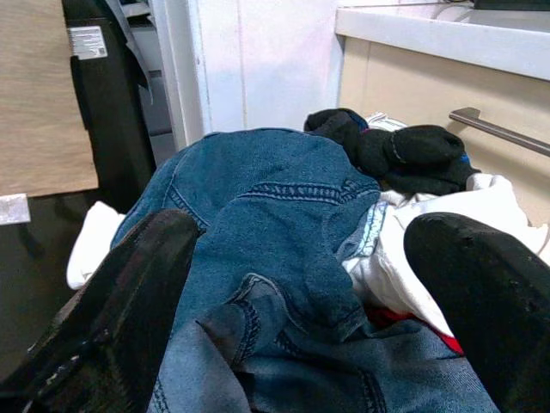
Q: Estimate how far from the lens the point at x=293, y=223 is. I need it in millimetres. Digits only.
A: 184
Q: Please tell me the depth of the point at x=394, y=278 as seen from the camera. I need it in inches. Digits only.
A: 6.4
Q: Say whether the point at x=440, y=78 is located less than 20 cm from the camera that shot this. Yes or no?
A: no
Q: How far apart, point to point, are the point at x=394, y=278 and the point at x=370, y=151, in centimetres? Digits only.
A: 8.6
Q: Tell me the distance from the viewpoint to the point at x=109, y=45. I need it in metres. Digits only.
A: 0.509
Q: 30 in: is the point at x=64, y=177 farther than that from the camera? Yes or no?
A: no
